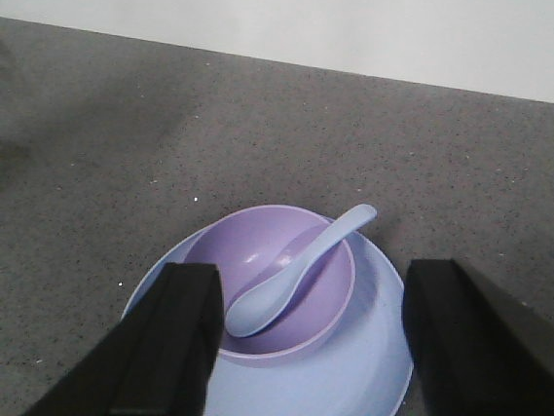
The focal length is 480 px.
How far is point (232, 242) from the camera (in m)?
0.416
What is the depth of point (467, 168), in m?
0.520
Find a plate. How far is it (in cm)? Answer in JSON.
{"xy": [360, 359], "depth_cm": 36.4}
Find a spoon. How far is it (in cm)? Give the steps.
Position in the image: (297, 271)
Edges: (227, 332), (377, 212)
Span in the image = √((377 - 227)² + (332 - 212)²) = 192 px
Physical span ≈ 15.1 cm
Depth = focal length · physical span / span in the image = 480 · 15.1 / 192 = 37.8 cm
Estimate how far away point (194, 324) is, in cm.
8.5
